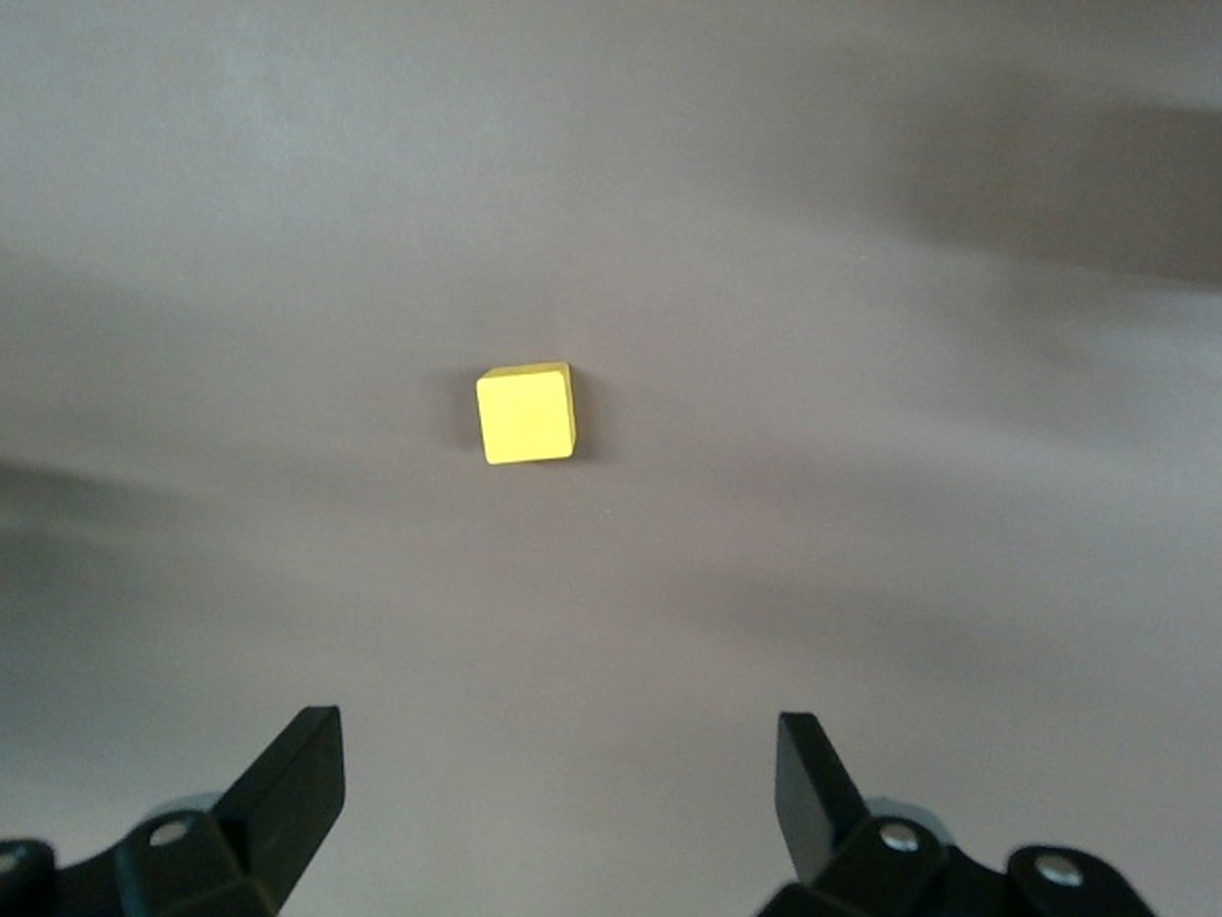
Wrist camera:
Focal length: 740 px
Q1. I'm curious how wide the yellow block is. Answer in centimetres. Number only.
A1. 5.3

Q2. Compute the depth of the yellow block in camera coordinates. Answer in centimetres. Number only.
A2. 41.7

